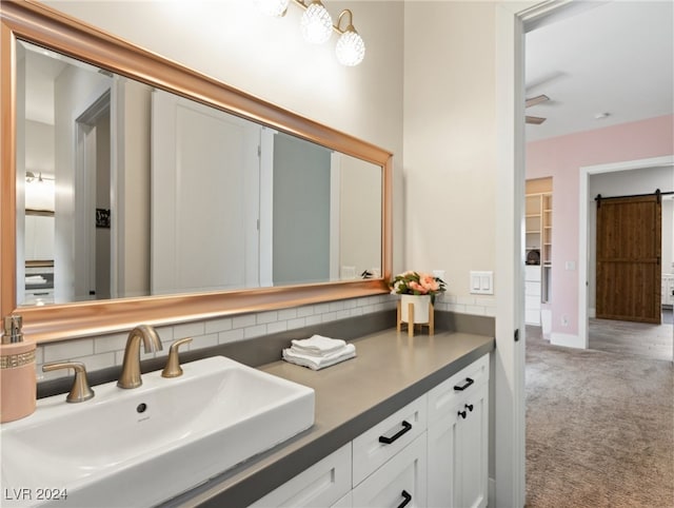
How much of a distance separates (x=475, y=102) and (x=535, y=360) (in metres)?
3.48

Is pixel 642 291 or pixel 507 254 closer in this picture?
pixel 507 254

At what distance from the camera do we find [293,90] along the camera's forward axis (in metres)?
1.43

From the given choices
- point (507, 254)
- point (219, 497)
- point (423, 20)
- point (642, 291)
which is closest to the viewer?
point (219, 497)

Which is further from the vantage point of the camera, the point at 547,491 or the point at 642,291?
the point at 642,291

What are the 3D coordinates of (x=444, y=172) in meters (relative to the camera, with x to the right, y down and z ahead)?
(0.57, -0.43, 1.92)

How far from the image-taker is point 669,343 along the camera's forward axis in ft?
16.4

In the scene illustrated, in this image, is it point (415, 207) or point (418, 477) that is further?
point (415, 207)

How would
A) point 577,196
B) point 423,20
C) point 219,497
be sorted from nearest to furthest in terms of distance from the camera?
1. point 219,497
2. point 423,20
3. point 577,196

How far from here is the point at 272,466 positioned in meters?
0.66

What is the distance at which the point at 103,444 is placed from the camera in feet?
2.41

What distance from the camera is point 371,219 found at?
74.1 inches

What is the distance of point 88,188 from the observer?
927mm

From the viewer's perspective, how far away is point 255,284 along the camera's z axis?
4.26ft

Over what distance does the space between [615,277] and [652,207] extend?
139cm

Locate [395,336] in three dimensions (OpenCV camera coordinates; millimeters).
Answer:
(280, 397, 1738)

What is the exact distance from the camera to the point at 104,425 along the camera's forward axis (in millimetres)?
749

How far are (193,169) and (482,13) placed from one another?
1632mm

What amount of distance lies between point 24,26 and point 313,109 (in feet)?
3.12

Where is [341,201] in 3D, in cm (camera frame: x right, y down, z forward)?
(2, -25, 174)

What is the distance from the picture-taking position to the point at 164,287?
3.46 ft

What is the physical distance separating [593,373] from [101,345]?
4.37 m

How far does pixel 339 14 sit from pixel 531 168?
4768 mm
